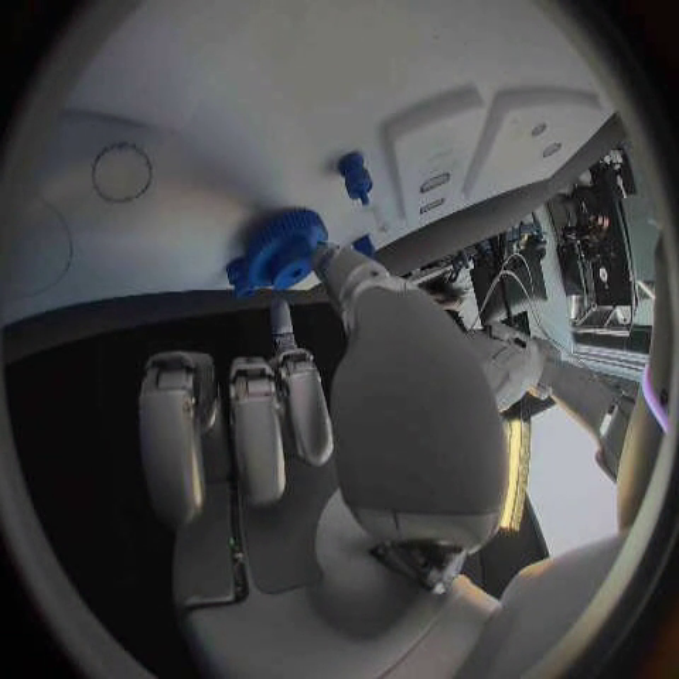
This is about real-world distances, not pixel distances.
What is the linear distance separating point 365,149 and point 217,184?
2.81 inches

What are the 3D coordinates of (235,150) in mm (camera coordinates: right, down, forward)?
(-38, -58, 53)

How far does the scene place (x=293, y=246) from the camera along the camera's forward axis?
4.46 inches

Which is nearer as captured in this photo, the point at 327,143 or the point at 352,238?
the point at 327,143

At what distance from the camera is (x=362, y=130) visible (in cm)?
6.5

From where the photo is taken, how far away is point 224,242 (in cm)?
10.1

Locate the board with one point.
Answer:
(170,85)

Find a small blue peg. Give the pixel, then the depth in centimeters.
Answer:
[354, 173], 8.1 centimeters

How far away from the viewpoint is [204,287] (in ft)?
0.455

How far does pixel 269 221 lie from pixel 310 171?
1.49 inches

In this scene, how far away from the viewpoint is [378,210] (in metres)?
0.141

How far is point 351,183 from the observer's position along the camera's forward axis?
0.272 feet

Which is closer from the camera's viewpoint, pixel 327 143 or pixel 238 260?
pixel 327 143

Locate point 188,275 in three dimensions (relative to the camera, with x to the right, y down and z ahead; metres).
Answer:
(-0.104, -0.037, 0.110)

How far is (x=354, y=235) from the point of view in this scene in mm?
174

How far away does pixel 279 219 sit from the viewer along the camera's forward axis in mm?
104

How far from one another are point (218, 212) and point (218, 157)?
0.097 ft

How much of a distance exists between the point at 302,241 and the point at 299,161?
1.74 inches

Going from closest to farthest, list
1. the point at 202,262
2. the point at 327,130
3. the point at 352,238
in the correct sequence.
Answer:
the point at 327,130 < the point at 202,262 < the point at 352,238
